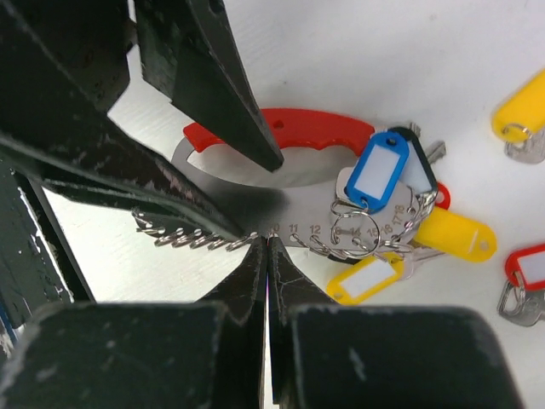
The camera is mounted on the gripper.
A point further along the ray from the red plastic handle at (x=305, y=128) past the red-tagged key at (x=526, y=262) lies on which side of the red-tagged key at (x=526, y=262), left or right?
right
If the red-tagged key at (x=526, y=262) got shoved away from the blue-tagged key at (x=377, y=170), would it move to the right from the camera's view?
yes
To tow the yellow-tagged key at (x=461, y=236) closer to the centre of the photo, which side of it should the rope be tied to, left or right?
left
With the camera turning leftward, would whatever is at the centre of the current view leave the shot later or earlier than the yellow tag at (x=368, y=277)?
later
If I put my fingers on the right side of the blue-tagged key at (x=377, y=170), from the camera's view, are they between the blue-tagged key at (x=377, y=170) and the yellow-tagged key at (x=461, y=236)?
yes
